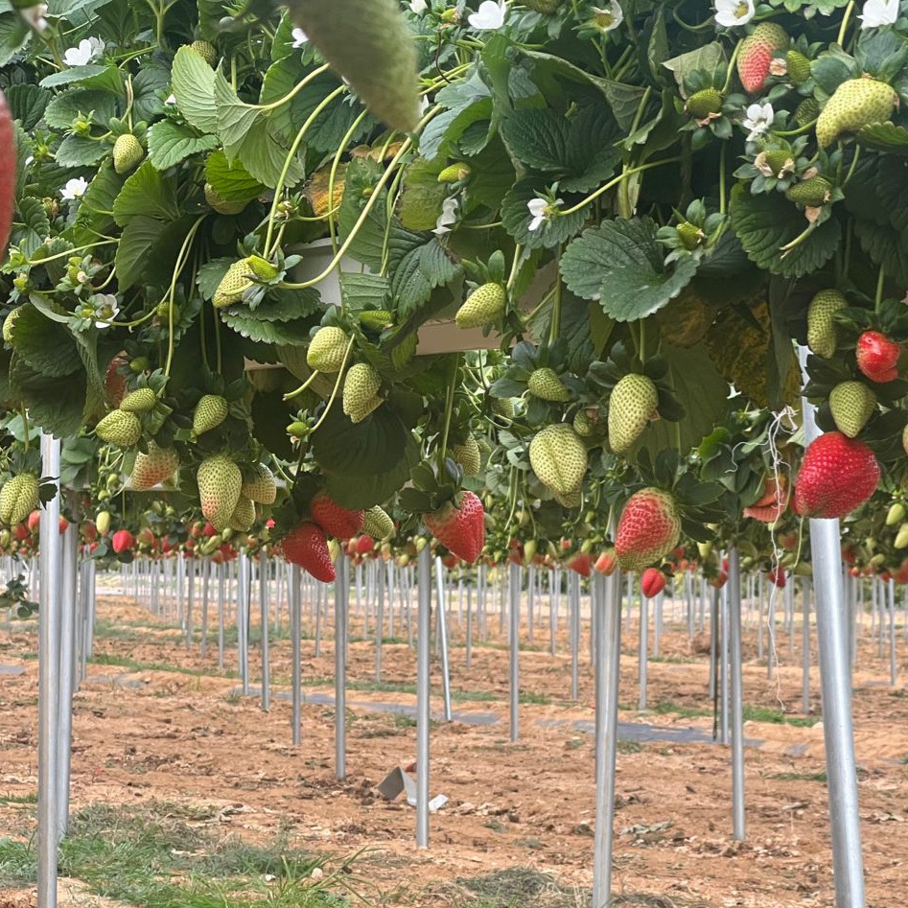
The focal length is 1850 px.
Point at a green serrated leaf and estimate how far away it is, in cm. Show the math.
Location: (623, 268)
Opposite edges: (563, 255), (687, 283)
Span in pixels = √((687 - 563)² + (283 - 255)²) = 127 px
Real span ≈ 6.7 cm
Distance from the camera = focal length · real span / span in pixels = 1850 · 6.7 / 127 = 97.6 cm
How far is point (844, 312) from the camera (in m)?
0.954
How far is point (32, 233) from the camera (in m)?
1.306
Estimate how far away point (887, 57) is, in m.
0.908
